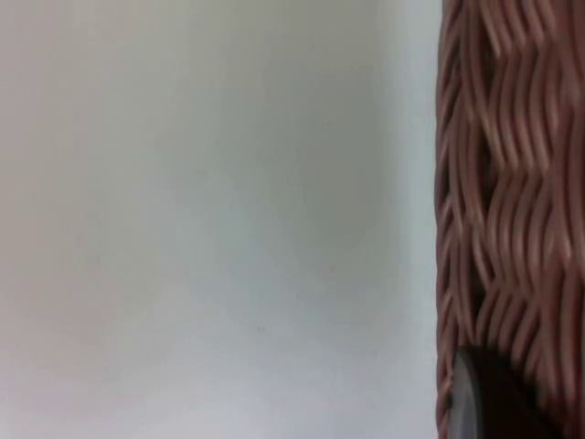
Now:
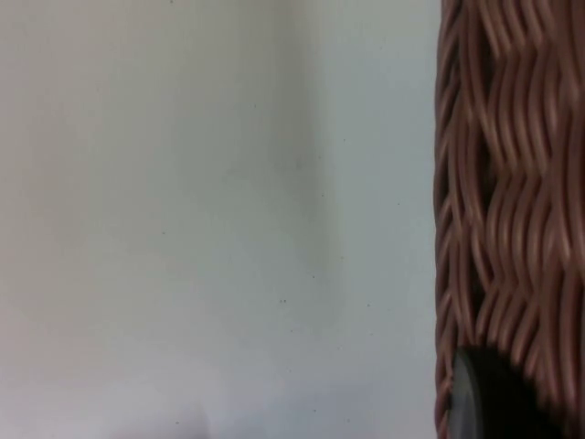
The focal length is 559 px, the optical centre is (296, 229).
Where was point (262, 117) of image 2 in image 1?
[223, 93]
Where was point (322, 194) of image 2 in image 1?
[305, 189]
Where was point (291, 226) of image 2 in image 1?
[267, 233]
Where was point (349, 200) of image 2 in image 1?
[340, 194]
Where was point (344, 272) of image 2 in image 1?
[337, 284]
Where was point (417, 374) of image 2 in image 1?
[430, 400]
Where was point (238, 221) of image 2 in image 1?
[197, 233]
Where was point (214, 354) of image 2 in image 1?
[173, 406]
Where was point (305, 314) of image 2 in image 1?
[290, 342]
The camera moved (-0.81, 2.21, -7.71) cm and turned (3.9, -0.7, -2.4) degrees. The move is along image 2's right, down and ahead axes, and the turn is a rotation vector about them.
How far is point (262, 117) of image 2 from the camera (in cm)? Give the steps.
In image 1: (223, 93)
Lens distortion: small
With the camera's turn undone = (223, 93) rotated by (-3.9, 0.7, 2.4) degrees = (236, 130)
Parallax in x = 236 - 262 = -26 px
Pixels from centre = 236 - 296 = -60 px
Depth = (focal length · move right - pixels from centre · move ahead) / parallax = (559 · (-0.81) - (-60) · (-7.71)) / (-26) = (-452.79 - 462.6) / (-26) = -915.39 / (-26) = 35.2 cm
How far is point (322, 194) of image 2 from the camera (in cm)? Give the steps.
In image 1: (305, 189)
Lens distortion: small
With the camera's turn undone = (305, 189) rotated by (-3.9, 0.7, 2.4) degrees = (313, 228)
Parallax in y = 228 - 194 = 34 px
Pixels from centre = 228 - 229 = -1 px
Depth = (focal length · move down - pixels from centre · move ahead) / parallax = (559 · 2.21 - (-1) · (-7.71)) / 34 = (1235.39 - 7.71) / 34 = 1227.68 / 34 = 36.1 cm
